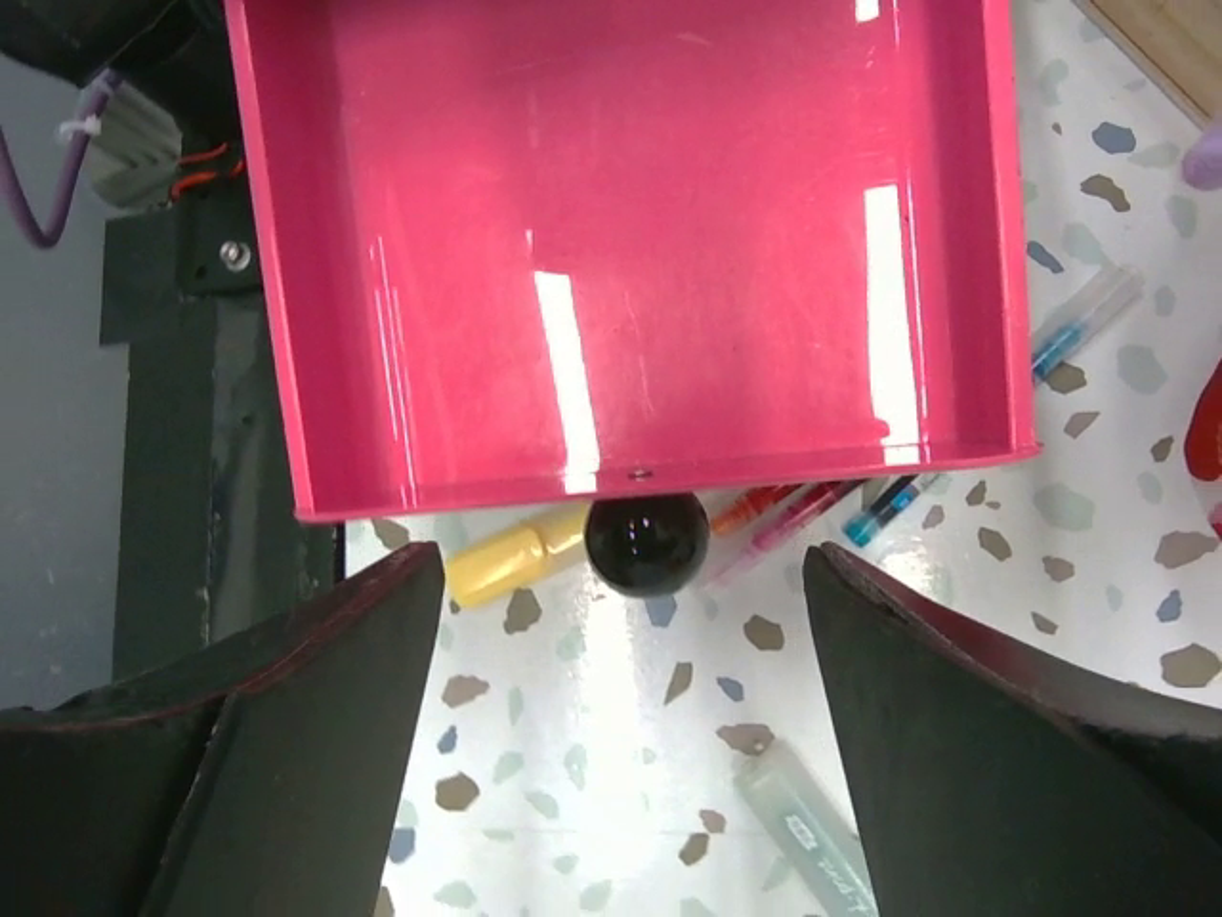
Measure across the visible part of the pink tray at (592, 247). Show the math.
True span: about 17.1 cm
Edge pixels: (264, 261), (1020, 215)
Span in the image = sqrt((1020 - 264)^2 + (261 - 215)^2) = 757 px
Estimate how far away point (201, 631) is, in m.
0.33
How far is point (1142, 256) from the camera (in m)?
0.28
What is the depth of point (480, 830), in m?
0.30
